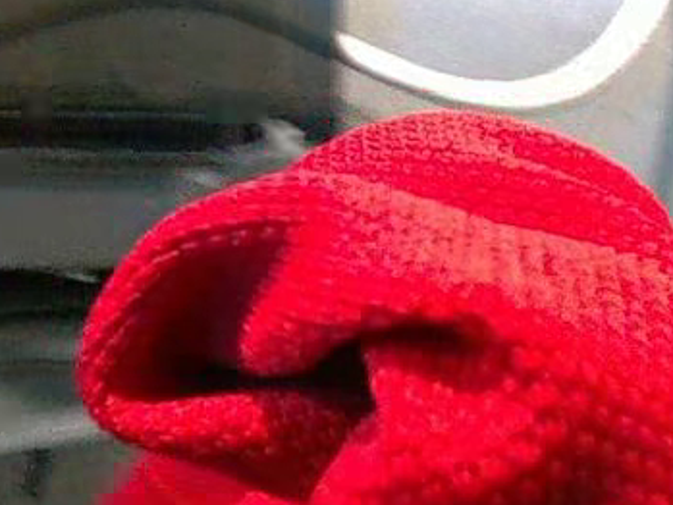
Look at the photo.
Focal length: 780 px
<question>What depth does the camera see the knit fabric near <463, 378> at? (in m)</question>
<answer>0.064 m</answer>
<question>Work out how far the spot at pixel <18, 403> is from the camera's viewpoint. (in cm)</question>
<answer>51.4 cm</answer>
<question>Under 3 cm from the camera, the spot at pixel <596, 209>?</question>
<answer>No</answer>
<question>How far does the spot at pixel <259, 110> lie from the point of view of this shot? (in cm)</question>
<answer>45.2 cm</answer>
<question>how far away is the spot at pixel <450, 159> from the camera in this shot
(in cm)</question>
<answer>6.6 cm</answer>
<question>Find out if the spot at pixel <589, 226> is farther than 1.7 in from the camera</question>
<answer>Yes</answer>
